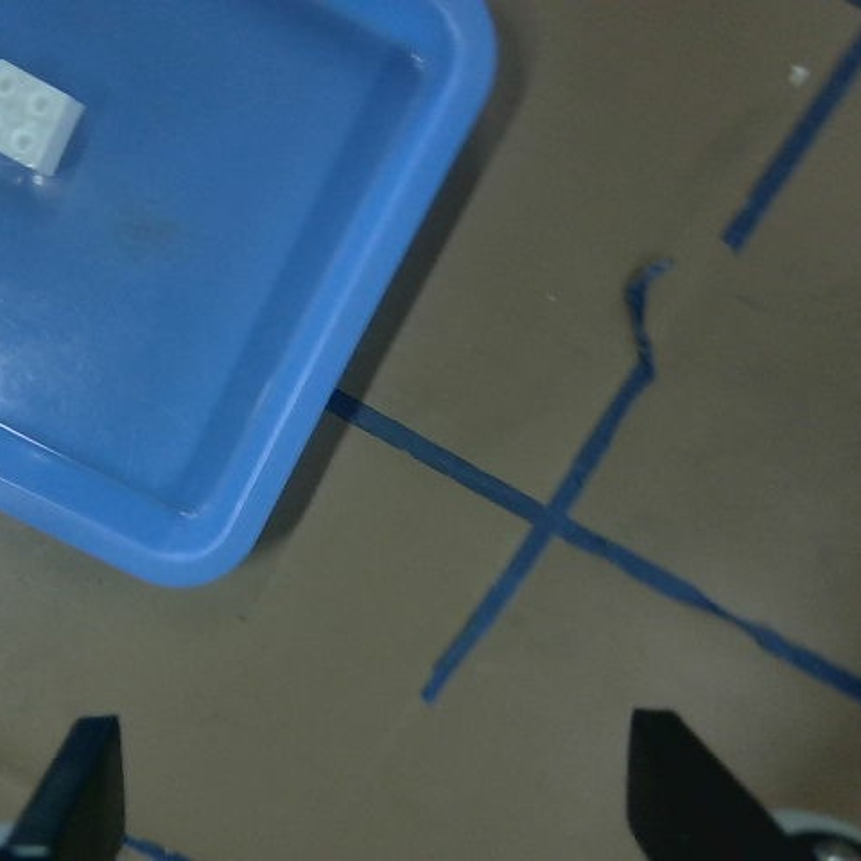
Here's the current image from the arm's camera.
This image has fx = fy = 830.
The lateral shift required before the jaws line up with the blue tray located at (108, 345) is 10.0 centimeters to the left.
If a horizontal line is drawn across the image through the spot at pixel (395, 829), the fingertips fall above it.
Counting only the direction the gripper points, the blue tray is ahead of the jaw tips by 21.1 centimeters.
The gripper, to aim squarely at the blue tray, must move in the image up.
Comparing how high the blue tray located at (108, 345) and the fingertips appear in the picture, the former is higher.
